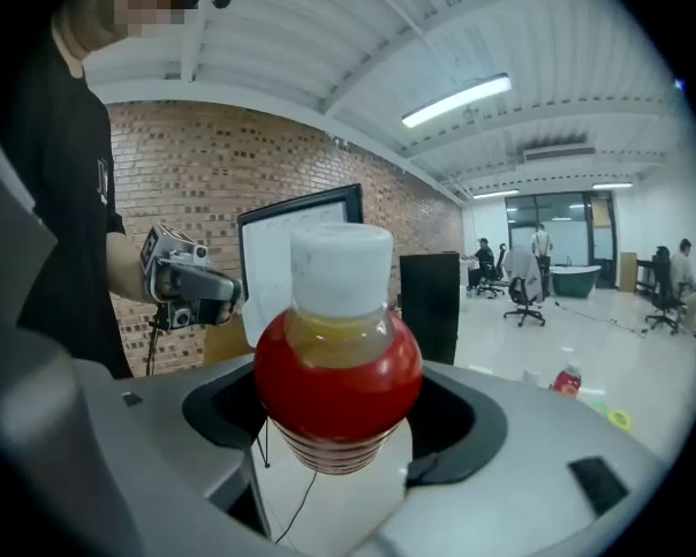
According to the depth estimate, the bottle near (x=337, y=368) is 0.063 m from the camera.
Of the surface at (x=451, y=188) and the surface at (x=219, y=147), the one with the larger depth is the surface at (x=451, y=188).
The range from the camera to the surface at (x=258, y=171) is 1.219 m.
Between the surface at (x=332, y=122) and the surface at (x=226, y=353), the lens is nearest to the surface at (x=226, y=353).
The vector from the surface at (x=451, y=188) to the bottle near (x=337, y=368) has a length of 5.273 m.
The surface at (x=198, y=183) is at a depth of 0.934 m.
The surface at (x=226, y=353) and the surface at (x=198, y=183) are 1.236 m apart.
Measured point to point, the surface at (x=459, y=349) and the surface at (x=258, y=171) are 2.796 m apart.
